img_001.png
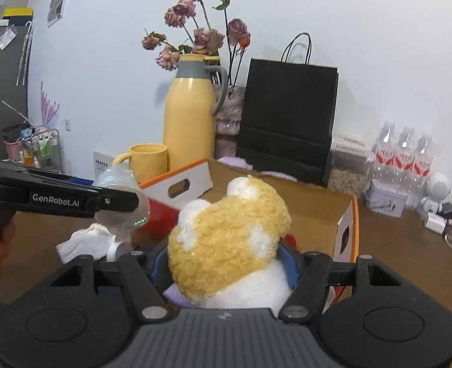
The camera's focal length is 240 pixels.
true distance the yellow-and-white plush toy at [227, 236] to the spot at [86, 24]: 64.4 in
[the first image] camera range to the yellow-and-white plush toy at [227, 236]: 4.2 in
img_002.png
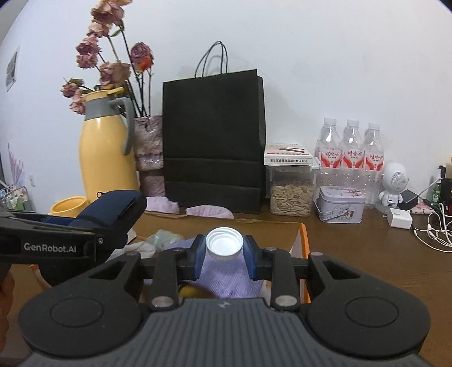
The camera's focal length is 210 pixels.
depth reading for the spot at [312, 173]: 16.6 in
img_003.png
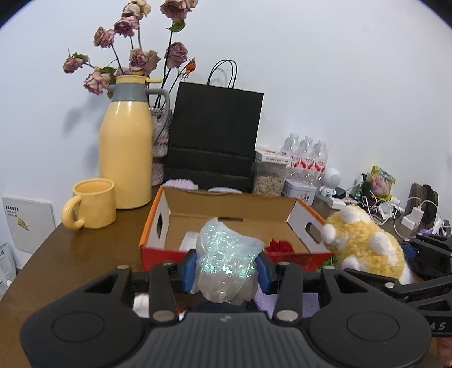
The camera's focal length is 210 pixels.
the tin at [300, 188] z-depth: 26.1 in
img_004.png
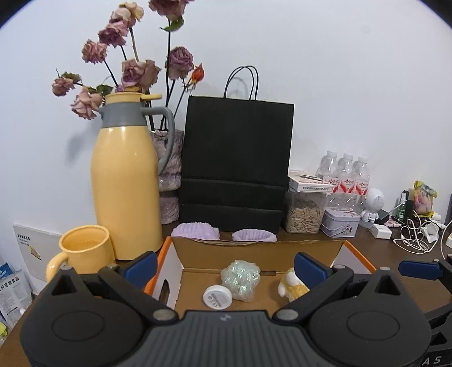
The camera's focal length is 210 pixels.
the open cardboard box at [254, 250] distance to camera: 13.9 in
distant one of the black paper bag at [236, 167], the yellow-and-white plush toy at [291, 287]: The black paper bag
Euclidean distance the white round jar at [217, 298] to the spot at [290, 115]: 16.0 in
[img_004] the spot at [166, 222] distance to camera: 20.9 in
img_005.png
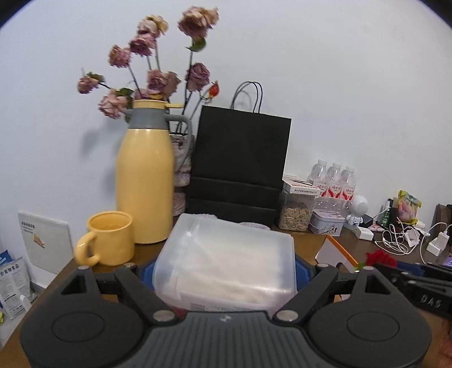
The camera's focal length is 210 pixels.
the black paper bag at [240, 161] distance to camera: 22.4 in
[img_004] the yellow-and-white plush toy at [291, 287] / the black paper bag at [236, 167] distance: 12.2 in
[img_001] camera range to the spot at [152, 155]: 20.9 in
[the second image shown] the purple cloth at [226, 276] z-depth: 7.5 in
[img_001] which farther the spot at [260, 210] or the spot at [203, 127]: The spot at [203, 127]
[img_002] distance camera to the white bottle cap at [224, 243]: 5.2 in
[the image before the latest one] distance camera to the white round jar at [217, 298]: 10.6 in
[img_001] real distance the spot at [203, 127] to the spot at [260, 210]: 19.5 in
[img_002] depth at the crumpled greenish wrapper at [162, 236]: 11.9 in
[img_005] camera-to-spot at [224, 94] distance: 23.8 in
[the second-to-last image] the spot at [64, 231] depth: 26.1 in
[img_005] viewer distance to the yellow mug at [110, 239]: 13.1 in
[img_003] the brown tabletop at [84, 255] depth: 11.5 in
